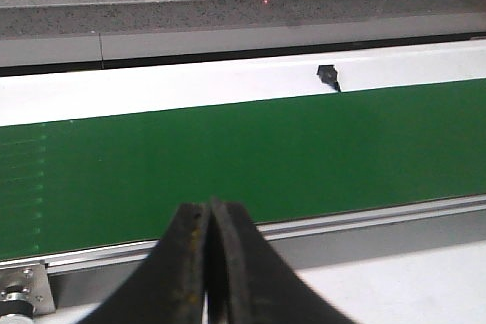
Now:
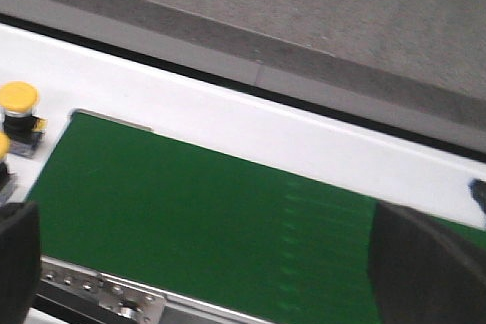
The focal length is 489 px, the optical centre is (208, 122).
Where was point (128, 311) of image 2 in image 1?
[13, 295]
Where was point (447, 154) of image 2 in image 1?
[296, 58]
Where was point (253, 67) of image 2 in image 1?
[91, 40]
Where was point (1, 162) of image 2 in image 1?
out of view
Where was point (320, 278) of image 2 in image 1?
[192, 190]
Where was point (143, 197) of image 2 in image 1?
out of view
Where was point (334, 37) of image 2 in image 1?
out of view
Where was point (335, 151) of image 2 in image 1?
[196, 90]
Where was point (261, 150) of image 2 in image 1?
[125, 113]
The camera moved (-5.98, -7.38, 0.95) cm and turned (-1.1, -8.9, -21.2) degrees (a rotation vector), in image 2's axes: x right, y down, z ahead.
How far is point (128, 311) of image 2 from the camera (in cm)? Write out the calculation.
Match in image 1: (13, 295)
Lens distortion: small
Corrected for the turn = (13, 295) rotated by (1.1, 8.9, 21.2) degrees = (52, 212)
Shift in y = 212 - 311 = -99 px
Pixels from centre = 212 - 122 = 90 px
Depth = (focal length * move down - pixels from centre * move ahead) / shift = (489 * (-7.38) - 90 * 0.95) / (-99) = (-3608.82 - 85.5) / (-99) = -3694.32 / (-99) = 37.3 cm
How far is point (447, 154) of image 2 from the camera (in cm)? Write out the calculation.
Match in image 1: (296, 58)
Lens distortion: small
Corrected for the turn = (296, 58) rotated by (1.1, 8.9, 21.2) degrees = (396, 98)
Shift in y = 98 - 154 = -56 px
Pixels from centre = 98 - 122 = -24 px
Depth = (focal length * move down - pixels from centre * move ahead) / shift = (489 * (-7.38) - (-24) * 0.95) / (-56) = (-3608.82 - (-22.8)) / (-56) = -3586.02 / (-56) = 64.0 cm
